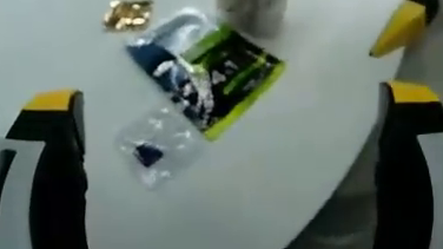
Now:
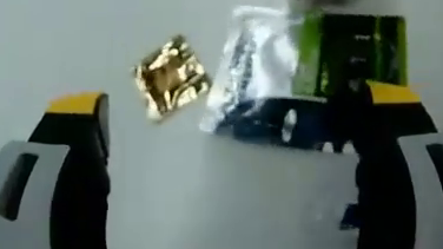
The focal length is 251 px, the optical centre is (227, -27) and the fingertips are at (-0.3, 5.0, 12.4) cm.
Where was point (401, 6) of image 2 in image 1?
[291, 57]
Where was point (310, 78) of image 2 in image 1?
[194, 55]
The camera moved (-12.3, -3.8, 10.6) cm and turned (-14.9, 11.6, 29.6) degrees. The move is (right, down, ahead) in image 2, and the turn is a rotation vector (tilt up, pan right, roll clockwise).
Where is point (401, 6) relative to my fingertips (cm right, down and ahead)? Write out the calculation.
In image 1: (291, 57)
Lens distortion: too large to triangulate
Estimated depth ≈ 19.2 cm
Right of the camera ≈ 16.2 cm
Down from the camera ≈ 3.1 cm
From the fingertips = (right, down, depth) - fingertips = (16.2, 3.1, 19.2) - (-0.3, 5.0, 12.4) = (16.5, -1.9, 6.8) cm
Between the fingers? no
